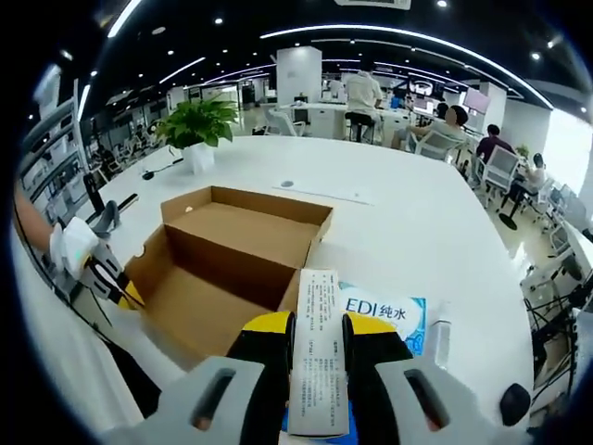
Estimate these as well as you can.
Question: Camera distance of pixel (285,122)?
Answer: about 104.6cm

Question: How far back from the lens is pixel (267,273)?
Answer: about 25.1cm

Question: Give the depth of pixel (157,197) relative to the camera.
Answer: about 57.6cm

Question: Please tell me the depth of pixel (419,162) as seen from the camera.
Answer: about 78.8cm

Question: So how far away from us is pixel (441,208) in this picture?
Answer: about 49.6cm

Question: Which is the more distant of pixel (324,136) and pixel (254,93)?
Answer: pixel (254,93)

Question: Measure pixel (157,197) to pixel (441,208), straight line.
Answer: about 99.3cm

